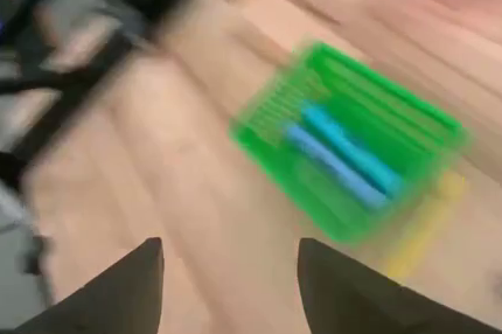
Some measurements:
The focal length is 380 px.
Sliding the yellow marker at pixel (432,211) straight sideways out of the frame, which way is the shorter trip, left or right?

right

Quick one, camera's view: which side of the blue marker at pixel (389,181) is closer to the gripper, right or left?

left

